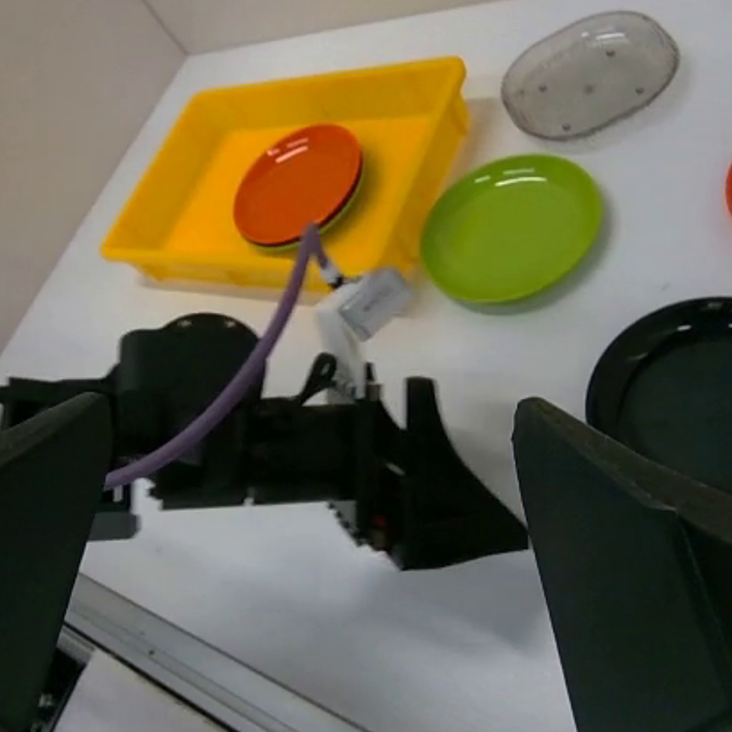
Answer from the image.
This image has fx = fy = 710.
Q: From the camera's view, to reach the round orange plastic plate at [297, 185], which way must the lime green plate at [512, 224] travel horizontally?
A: Left
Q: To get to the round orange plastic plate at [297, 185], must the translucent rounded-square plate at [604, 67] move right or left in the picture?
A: Left
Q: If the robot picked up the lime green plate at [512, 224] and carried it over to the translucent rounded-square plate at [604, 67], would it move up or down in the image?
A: Up
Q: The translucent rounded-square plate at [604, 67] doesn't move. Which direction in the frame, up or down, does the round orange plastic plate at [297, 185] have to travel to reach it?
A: Up
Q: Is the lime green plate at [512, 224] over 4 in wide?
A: Yes
